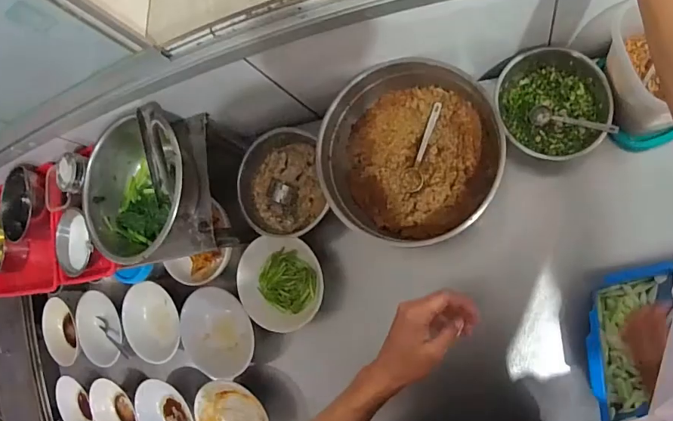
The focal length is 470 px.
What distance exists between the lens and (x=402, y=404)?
750mm

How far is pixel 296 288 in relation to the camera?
771 mm

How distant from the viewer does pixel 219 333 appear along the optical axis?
0.809 m

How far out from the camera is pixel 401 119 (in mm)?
715

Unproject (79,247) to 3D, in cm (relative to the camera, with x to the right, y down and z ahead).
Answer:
(-46.9, 7.2, 74.5)

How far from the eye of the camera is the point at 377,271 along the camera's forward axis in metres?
0.792

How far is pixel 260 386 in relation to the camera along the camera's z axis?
0.797m

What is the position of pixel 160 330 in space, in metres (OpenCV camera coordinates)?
(-0.376, 0.247, 0.899)

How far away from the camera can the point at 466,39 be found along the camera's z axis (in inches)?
27.07

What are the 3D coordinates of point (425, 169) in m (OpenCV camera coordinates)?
(0.139, -0.064, 0.714)

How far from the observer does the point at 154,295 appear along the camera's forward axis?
85.1 centimetres

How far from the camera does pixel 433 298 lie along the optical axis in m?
0.501
